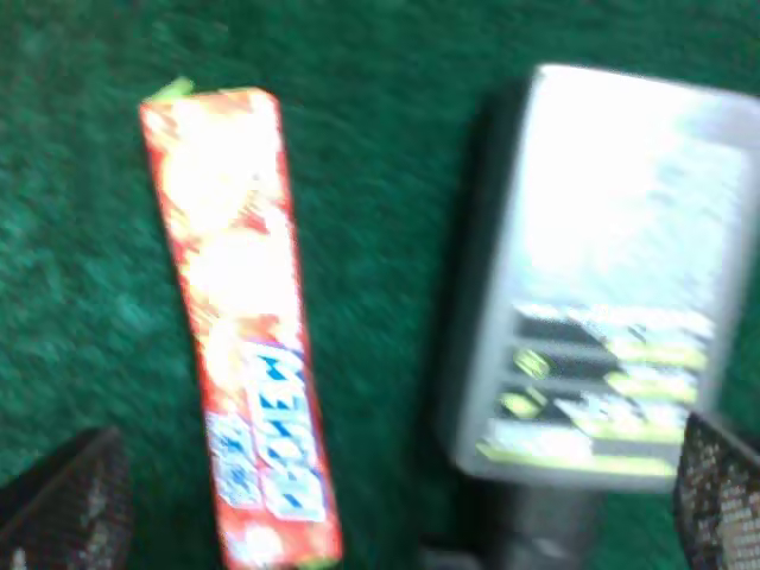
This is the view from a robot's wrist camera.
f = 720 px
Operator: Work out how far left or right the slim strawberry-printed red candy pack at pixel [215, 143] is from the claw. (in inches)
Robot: Left by 1.5 inches
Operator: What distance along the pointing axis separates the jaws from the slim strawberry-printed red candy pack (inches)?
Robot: Approximately 2.7 inches
